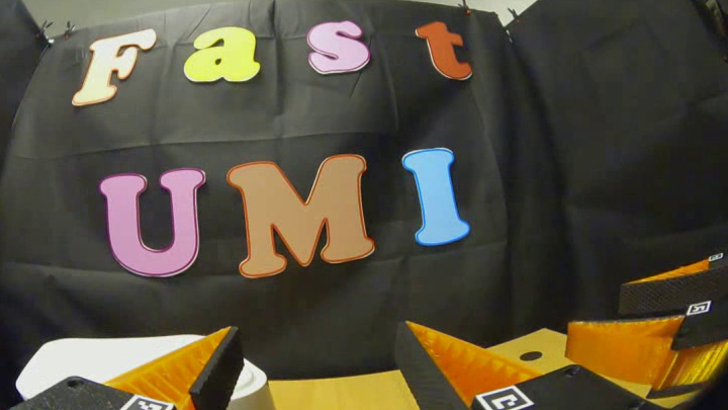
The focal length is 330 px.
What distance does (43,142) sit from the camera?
55.8 cm

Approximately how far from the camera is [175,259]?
2.121 ft

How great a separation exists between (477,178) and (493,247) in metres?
0.21

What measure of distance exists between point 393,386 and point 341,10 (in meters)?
1.20

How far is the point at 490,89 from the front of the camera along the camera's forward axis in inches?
33.16

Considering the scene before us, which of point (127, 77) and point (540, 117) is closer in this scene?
point (127, 77)

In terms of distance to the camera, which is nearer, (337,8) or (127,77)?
(127,77)

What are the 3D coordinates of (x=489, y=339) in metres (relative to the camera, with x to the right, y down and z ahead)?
(0.354, 0.418, 0.758)

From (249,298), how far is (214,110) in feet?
1.76

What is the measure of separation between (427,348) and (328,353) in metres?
0.70

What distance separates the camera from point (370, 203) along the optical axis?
0.78m

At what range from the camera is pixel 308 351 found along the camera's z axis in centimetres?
70.8

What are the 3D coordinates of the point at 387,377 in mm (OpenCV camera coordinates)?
(74, 469, 667)

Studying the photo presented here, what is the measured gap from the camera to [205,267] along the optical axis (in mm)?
667

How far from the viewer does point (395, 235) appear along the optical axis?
789 millimetres

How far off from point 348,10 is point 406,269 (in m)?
0.91

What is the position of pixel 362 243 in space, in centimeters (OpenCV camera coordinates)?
(-0.2, 10.6, 76.7)

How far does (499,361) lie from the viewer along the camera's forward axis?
0.10 m

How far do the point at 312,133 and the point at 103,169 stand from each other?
22.48 inches

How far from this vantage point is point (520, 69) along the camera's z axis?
868 mm
